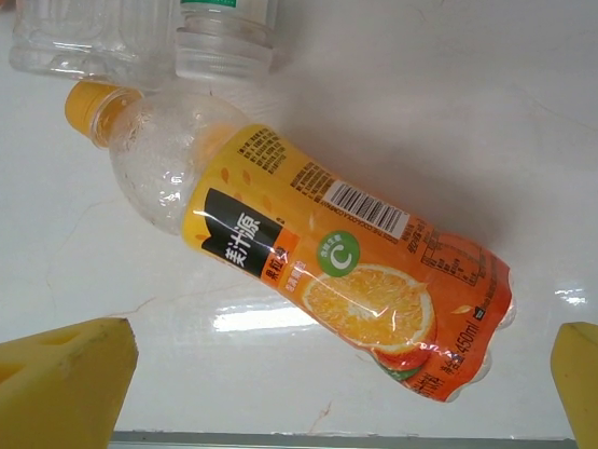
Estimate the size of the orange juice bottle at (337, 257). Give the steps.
Actual span ≈ 20.0 cm
Endpoints: (66, 104), (488, 342)
Span in the image = √((488 - 66)² + (342 - 104)²) = 484 px
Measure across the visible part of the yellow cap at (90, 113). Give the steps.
Actual span ≈ 2.7 cm
Endpoints: (78, 131), (112, 85)
Span in the image = √((112 - 78)² + (131 - 85)²) = 57 px
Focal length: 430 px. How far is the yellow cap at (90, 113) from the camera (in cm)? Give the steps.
Distance = focal length × actual span / span in the image = 430 × 2.7 / 57 = 20.4 cm
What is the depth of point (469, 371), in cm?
14.7
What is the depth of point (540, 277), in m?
0.195
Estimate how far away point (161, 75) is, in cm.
20.9
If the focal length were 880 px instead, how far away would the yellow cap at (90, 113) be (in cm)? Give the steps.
Distance = focal length × actual span / span in the image = 880 × 2.7 / 57 = 41.7 cm
